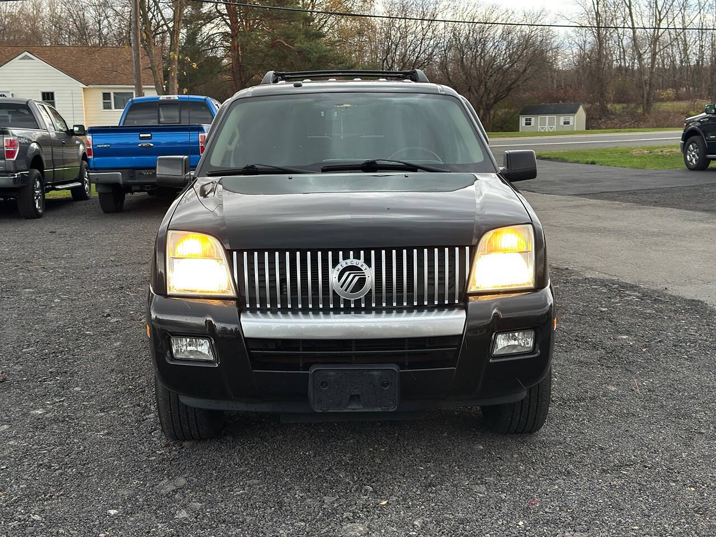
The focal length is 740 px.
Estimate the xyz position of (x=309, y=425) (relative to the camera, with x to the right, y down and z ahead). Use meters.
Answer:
(-0.25, 0.80, 3.79)

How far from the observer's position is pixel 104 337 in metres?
5.43

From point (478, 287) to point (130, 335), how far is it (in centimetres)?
326

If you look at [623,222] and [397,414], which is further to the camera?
[623,222]

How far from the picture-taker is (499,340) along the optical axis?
9.93 ft

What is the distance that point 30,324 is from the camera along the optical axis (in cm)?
576

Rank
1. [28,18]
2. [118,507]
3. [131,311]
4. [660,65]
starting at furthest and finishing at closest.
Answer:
1. [660,65]
2. [28,18]
3. [131,311]
4. [118,507]

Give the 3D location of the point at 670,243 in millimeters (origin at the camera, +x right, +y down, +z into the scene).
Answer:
(3840, -306, 9141)

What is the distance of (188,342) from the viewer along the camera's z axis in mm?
3059

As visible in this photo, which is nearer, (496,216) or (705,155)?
(496,216)

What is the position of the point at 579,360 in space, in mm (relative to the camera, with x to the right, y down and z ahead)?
(1428, 594, 4801)

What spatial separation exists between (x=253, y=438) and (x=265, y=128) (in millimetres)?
1875

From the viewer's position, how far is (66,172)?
14.0m

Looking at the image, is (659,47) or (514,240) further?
(659,47)

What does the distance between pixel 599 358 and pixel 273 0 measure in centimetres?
4157

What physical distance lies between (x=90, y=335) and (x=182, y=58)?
28082 millimetres

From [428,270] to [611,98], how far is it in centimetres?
8278

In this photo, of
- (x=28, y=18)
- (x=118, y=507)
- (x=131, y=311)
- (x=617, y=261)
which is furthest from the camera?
(x=28, y=18)

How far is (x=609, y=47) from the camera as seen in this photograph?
7875 cm

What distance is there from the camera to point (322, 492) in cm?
308

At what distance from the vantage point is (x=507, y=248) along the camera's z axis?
314 cm

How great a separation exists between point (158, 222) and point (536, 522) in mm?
10060

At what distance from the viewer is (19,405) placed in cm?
408
